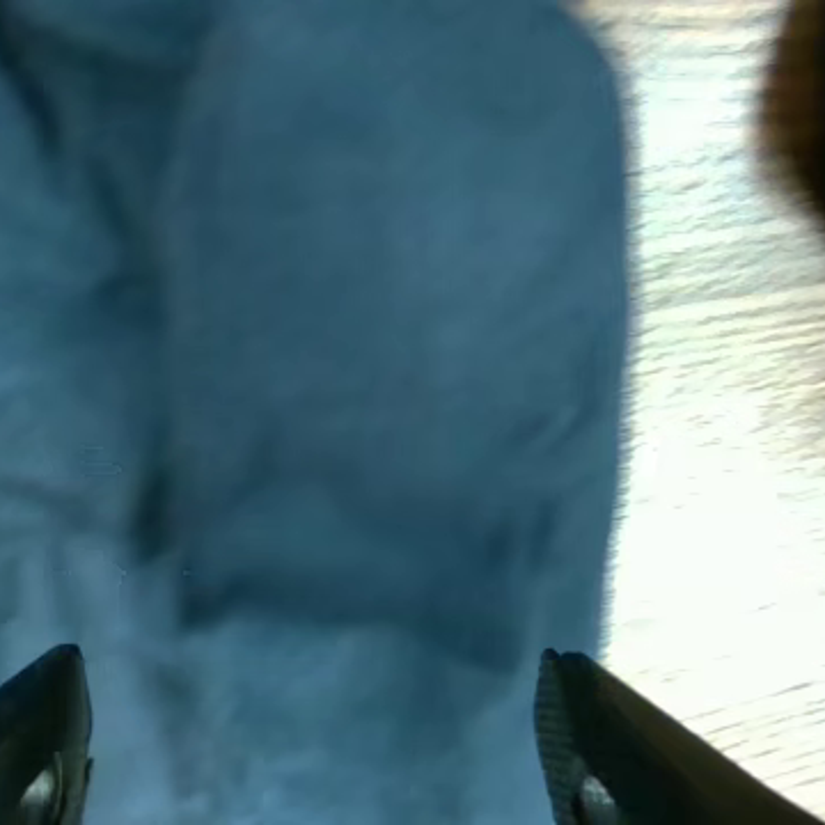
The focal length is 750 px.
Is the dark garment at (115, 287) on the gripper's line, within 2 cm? Nope.
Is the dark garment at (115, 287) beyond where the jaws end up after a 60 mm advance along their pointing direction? Nope.
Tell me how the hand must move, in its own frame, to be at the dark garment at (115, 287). Left by 3.2 cm, up by 4.1 cm and forward by 3.7 cm.
